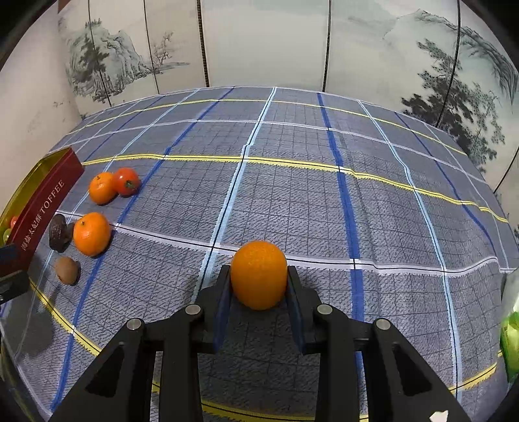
Q: Splitting the image with a vertical line between the orange at <258, 266> and the red tomato at <126, 182>, is the red tomato at <126, 182> in the right or left part?
[1] right [2] left
A: 2
Q: Does the red tomato at <126, 182> fall short of being as close to the camera as the orange at <258, 266>?
[1] no [2] yes
A: 2
Q: Suppose a pointer is wrongly resting on the orange at <258, 266> instead of the red tomato at <126, 182>. To fix it, should it slide left or right in the picture?
[1] right [2] left
A: 2
Q: Suppose a depth sensor read the orange at <258, 266> as exactly as far away as the red tomato at <126, 182>, and the reading for the red tomato at <126, 182> was accurate. Was the reading for the orange at <258, 266> too high or too low?
[1] too low [2] too high
A: 2
